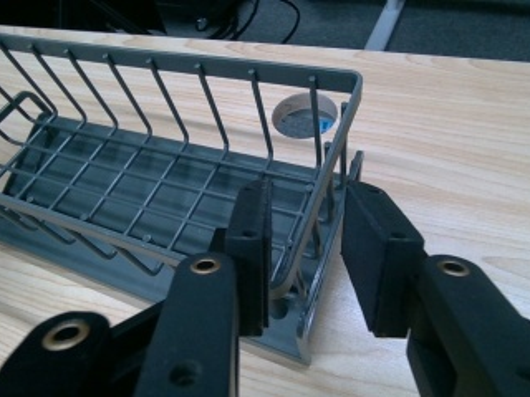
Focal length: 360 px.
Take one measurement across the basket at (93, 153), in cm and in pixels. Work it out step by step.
Physical size ≈ 13.5 cm
Edge pixels: (125, 290), (151, 52)
Size in pixels = √((151 - 125)² + (290 - 52)²) = 239 px
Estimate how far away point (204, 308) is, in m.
0.060
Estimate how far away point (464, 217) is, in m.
0.207
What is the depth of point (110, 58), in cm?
18.1
